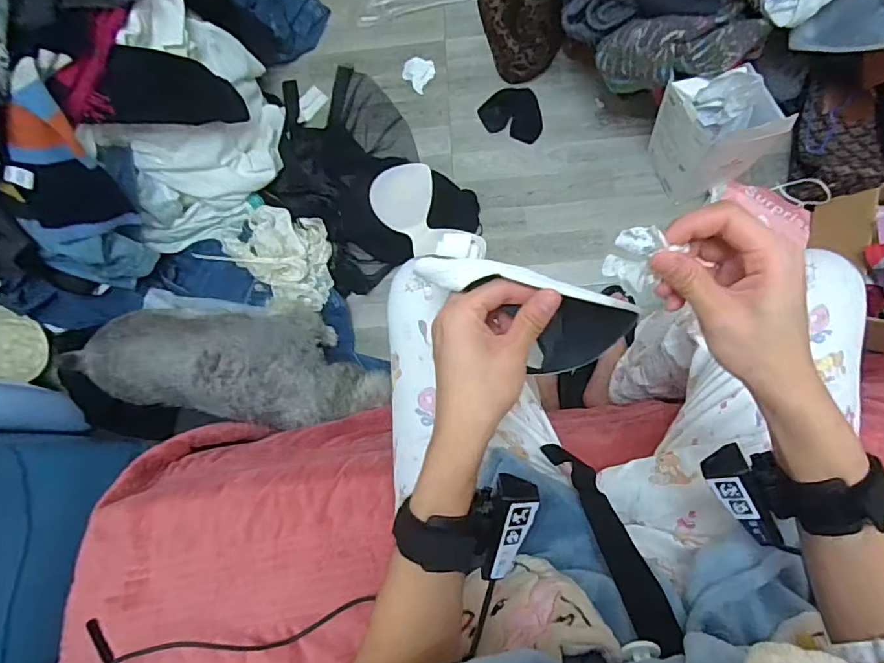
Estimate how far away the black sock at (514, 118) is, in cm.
104.6
